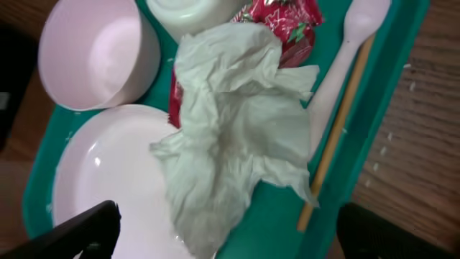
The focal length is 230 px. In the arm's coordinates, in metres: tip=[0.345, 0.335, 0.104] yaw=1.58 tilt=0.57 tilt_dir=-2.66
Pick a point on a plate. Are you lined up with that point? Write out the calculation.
Plate: at (109, 169)
Where the gripper would land: (258, 183)
Error right in the picture ≈ -0.161 m
Error up in the picture ≈ 0.002 m
Picture right, in the arm's axes = (cos(yaw), sin(yaw)) = (cos(1.58), sin(1.58)) = (-0.009, 1.000)
Picture up, in the arm's axes = (-sin(yaw), cos(yaw)) = (-1.000, -0.009)
Move = error right × picture right + error up × picture up = -0.161 × (-0.009, 1.000) + 0.002 × (-1.000, -0.009) = (-0.001, -0.161) m
Goal = tip + move = (0.345, 0.335) + (-0.001, -0.161) = (0.344, 0.174) m
Length of the move = √((-0.001)² + (-0.161)²) = 0.161 m
Lined up (within 0.02 m)? 0.161 ≥ 0.02, so no
